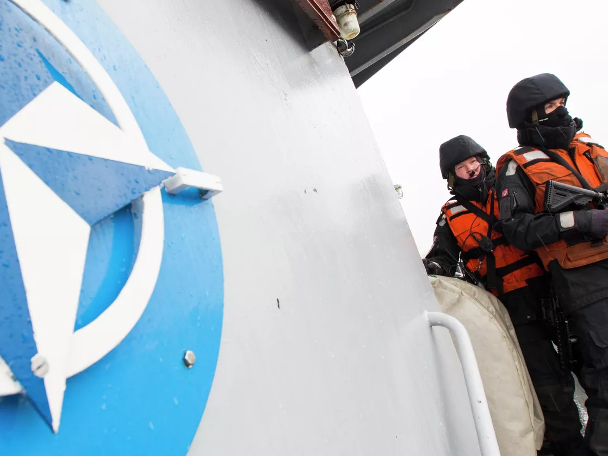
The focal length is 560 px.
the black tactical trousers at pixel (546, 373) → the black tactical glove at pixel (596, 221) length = 0.9 metres
